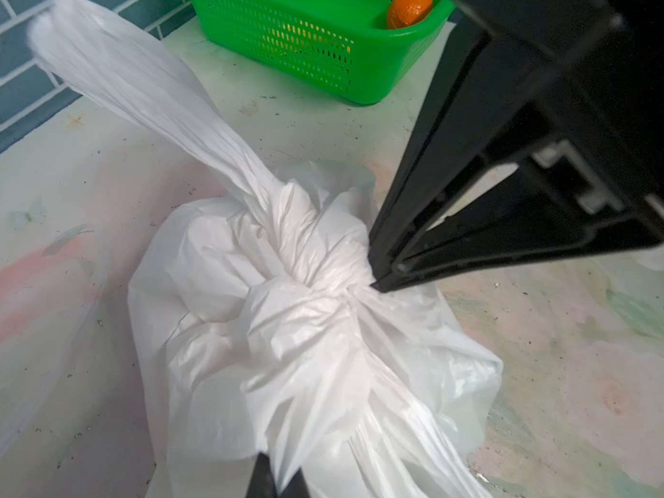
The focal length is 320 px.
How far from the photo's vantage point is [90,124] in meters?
0.385

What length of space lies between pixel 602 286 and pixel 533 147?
1.045 ft

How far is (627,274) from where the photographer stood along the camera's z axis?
341 mm

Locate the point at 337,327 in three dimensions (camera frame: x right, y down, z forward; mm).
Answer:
(1, 25, 110)

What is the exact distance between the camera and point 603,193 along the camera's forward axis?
0.266 feet

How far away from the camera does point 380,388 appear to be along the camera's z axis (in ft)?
0.380

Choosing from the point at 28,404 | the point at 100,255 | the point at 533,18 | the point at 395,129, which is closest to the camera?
the point at 533,18

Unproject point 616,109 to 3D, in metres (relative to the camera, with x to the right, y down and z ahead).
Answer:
(0.050, -0.023, 0.071)

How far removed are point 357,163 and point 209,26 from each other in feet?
1.010

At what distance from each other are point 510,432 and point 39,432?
1.206 feet

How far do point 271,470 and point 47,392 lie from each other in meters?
0.280

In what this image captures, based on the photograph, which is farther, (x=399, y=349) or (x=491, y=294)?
(x=491, y=294)

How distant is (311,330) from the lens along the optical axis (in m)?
0.106

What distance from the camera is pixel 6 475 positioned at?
19.7cm

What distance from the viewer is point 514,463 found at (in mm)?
249

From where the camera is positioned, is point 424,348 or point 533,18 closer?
point 533,18

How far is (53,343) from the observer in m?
0.248

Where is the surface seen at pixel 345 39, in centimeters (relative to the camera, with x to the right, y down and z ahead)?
(1.0, -20.5, 36.2)

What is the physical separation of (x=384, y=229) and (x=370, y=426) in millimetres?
62

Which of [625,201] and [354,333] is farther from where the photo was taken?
[354,333]

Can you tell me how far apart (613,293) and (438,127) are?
324 mm

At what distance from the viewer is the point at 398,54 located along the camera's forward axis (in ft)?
1.200

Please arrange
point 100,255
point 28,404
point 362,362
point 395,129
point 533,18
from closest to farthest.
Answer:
point 533,18 < point 362,362 < point 28,404 < point 100,255 < point 395,129
